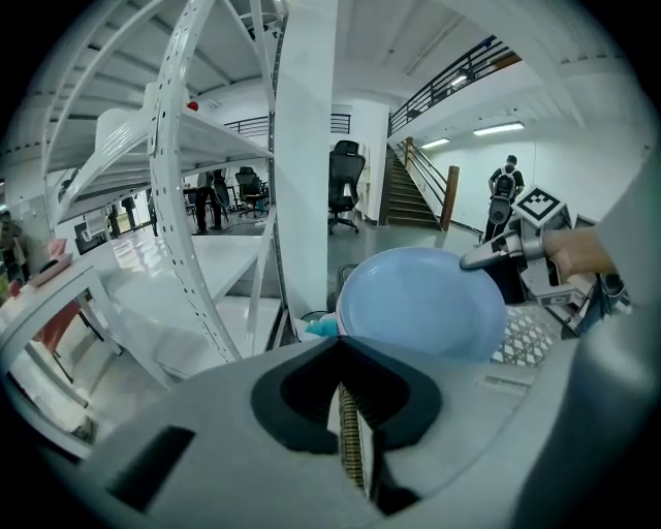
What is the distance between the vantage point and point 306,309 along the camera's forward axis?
82.0 centimetres

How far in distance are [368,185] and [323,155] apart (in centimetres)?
241.6

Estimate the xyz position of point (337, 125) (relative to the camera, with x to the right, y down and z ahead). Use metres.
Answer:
(0.051, -5.140, 4.759)

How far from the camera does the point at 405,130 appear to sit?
11.692ft

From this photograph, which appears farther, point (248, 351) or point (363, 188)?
point (363, 188)

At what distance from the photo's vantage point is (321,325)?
2.209ft

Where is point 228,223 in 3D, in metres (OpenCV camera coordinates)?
(-1.941, -0.702, 2.472)

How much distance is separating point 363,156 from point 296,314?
1.893m

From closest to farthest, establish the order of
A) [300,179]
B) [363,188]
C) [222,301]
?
[300,179]
[222,301]
[363,188]

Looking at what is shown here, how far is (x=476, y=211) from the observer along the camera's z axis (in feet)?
9.413

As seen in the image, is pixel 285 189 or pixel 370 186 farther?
pixel 370 186

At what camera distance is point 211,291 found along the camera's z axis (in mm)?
344

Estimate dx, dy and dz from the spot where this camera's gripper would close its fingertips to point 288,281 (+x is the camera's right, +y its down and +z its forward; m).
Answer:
(-0.235, 0.040, 0.622)

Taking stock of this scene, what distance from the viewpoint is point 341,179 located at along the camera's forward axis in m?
1.747

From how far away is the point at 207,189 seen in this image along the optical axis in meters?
1.776

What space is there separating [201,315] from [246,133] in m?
7.195

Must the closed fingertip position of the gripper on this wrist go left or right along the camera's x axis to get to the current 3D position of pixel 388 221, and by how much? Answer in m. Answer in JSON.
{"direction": "right", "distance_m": 0.945}

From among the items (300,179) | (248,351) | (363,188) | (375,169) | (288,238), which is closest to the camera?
(248,351)

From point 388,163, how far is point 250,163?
89.67 inches

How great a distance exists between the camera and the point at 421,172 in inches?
127.50

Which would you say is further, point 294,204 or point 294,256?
point 294,256

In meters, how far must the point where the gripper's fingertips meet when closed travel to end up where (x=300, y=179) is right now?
0.598

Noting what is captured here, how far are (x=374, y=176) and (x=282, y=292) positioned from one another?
2462 millimetres

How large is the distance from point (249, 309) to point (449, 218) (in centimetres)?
337.7

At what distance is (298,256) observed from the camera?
0.688m

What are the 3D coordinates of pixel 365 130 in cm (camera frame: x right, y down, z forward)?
(60.5, -272.7, 264.2)

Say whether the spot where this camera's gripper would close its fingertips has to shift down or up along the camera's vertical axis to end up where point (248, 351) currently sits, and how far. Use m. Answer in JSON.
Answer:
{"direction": "down", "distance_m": 0.245}
